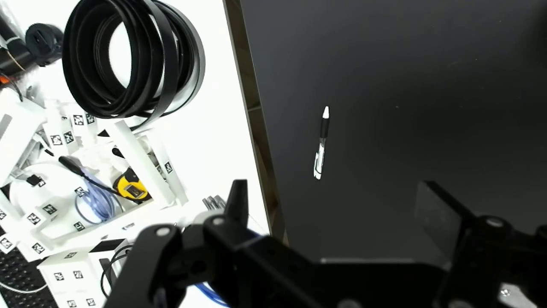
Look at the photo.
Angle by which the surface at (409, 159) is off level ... 0°
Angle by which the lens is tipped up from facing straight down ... 20°
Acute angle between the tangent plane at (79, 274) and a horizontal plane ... 1°
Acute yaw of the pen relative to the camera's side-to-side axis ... 86°
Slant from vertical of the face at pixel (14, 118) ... 87°
